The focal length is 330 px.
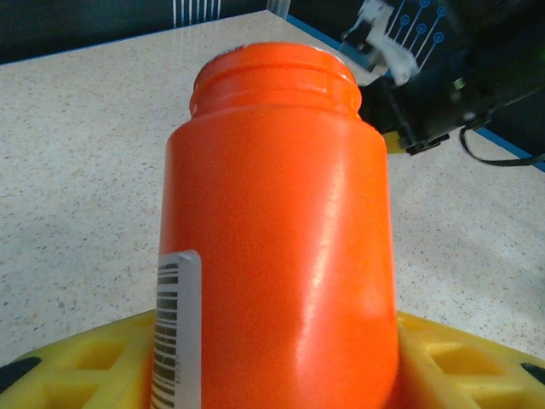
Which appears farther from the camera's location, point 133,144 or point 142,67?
point 142,67

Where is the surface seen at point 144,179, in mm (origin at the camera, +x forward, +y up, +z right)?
(362, 27, -140)

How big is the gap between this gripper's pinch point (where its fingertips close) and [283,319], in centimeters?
4.0

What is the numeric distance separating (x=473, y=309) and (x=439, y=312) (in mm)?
41

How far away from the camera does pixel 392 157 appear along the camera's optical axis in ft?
1.594

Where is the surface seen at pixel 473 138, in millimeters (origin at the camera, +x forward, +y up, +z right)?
(575, 115, 351)

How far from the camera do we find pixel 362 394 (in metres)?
0.058

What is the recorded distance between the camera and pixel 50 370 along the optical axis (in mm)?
61

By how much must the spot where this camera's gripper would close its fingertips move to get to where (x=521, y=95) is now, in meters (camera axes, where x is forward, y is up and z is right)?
(0.137, 0.111, 0.173)

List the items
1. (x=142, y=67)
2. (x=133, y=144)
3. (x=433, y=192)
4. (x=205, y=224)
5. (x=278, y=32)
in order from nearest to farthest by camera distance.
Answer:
(x=205, y=224) → (x=133, y=144) → (x=433, y=192) → (x=142, y=67) → (x=278, y=32)

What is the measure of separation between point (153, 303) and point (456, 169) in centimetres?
46.1

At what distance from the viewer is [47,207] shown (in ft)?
1.032

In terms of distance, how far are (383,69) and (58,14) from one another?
46.8 centimetres

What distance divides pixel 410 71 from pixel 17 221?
0.376 metres

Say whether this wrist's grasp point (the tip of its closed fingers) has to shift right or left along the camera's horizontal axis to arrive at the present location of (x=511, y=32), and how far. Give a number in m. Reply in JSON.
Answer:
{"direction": "right", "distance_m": 0.158}

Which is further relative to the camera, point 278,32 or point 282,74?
point 278,32

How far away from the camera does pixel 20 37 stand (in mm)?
455

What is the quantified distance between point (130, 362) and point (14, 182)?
0.349 m

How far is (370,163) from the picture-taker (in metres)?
0.068

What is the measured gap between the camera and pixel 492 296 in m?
0.359

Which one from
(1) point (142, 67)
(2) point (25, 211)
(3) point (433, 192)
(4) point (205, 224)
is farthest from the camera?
(1) point (142, 67)

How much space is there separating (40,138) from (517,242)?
23.32 inches

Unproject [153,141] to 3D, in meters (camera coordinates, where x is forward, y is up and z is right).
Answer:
(0.403, 0.077, -0.145)

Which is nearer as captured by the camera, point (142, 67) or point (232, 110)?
point (232, 110)

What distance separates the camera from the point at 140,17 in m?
0.566

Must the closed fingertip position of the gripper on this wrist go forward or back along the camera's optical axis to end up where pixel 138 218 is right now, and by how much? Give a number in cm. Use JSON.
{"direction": "forward", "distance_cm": 23.6}

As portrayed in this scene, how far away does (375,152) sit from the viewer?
0.069m
